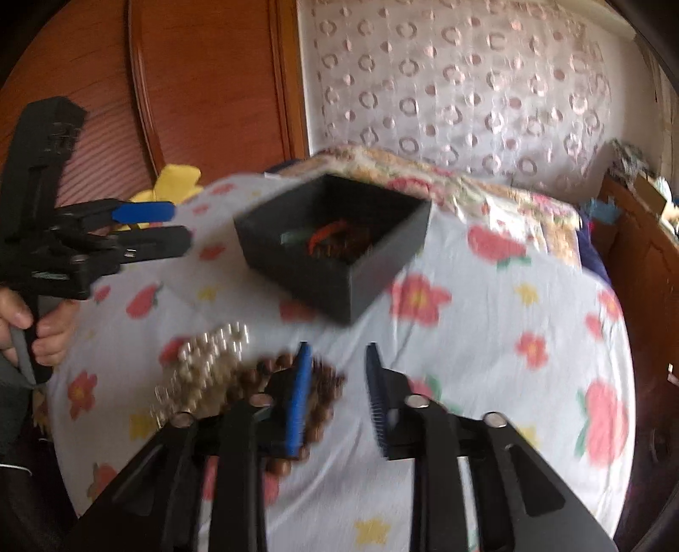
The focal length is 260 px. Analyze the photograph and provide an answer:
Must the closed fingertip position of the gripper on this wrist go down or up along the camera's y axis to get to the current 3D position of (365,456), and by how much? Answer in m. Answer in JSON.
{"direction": "down", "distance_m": 0.059}

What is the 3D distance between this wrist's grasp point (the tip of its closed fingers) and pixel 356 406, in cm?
4.2

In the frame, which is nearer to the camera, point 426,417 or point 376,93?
point 426,417

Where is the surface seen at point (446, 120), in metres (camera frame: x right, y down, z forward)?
(0.768, -1.179, 1.473)

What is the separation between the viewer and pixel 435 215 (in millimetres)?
303

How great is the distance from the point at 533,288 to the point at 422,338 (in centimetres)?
13.8

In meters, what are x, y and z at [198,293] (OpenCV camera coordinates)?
(-0.134, 0.007, 0.227)

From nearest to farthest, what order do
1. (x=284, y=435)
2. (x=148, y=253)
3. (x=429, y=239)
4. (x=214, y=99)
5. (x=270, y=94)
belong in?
(x=284, y=435)
(x=148, y=253)
(x=429, y=239)
(x=214, y=99)
(x=270, y=94)

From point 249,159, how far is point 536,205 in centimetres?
129.8

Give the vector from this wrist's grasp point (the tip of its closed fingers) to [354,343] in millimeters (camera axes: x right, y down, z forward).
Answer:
(11, 4, 53)

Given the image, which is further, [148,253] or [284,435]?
[148,253]

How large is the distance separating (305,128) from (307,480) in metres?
2.425

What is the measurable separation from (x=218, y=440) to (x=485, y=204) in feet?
3.192

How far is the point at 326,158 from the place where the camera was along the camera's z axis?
3.866ft

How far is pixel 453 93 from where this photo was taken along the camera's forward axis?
4.287ft

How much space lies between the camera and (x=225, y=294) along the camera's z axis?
0.734ft

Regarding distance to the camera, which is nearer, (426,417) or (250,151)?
(426,417)

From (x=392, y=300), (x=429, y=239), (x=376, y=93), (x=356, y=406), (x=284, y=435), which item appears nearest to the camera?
(x=284, y=435)

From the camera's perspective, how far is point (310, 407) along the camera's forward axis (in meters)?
0.139

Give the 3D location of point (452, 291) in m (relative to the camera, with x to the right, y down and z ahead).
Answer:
(0.099, 0.005, 0.211)

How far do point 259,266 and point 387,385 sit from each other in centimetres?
17.3

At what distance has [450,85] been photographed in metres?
1.278

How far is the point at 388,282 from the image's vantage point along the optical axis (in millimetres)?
208

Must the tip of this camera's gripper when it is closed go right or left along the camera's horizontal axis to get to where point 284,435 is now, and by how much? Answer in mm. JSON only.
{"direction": "left", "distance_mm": 17}

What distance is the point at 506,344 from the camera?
16.8 centimetres

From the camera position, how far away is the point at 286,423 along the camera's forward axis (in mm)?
71

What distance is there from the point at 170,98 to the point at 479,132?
5.997 ft
